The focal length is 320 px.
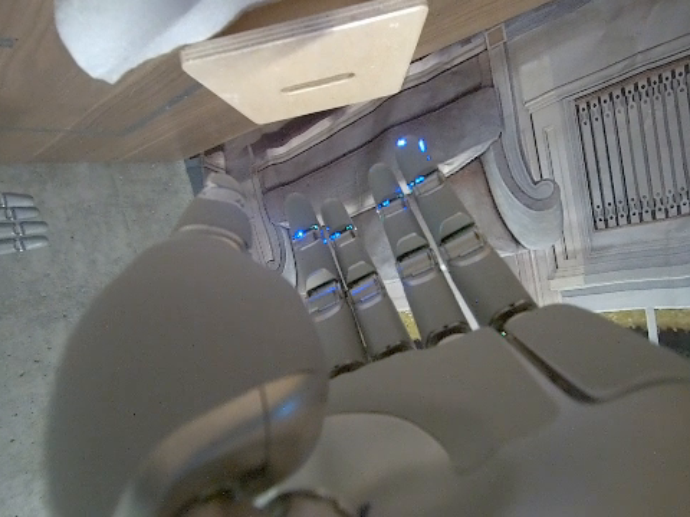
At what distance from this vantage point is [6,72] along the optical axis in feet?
1.152

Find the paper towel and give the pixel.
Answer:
[127,36]

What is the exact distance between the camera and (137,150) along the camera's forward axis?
722 mm

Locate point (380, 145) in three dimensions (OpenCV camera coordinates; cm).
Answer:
(7.0, -20.4, 63.4)

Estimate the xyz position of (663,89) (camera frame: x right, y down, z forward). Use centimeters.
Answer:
(42.4, -20.6, 42.5)

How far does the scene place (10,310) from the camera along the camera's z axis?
2.057ft

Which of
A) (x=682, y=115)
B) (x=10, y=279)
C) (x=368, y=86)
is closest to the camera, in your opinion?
(x=368, y=86)

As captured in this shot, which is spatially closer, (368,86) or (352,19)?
(352,19)

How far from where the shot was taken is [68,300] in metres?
0.695

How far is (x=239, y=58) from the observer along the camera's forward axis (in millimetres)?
196

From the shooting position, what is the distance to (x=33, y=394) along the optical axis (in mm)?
640

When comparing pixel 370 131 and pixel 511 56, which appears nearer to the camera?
pixel 511 56

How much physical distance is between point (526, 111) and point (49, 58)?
61.3cm

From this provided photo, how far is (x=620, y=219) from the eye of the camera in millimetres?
472

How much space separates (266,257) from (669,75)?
2.656 feet

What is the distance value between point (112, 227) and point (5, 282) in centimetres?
20.9

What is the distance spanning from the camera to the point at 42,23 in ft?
0.965

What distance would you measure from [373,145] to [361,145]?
0.112ft
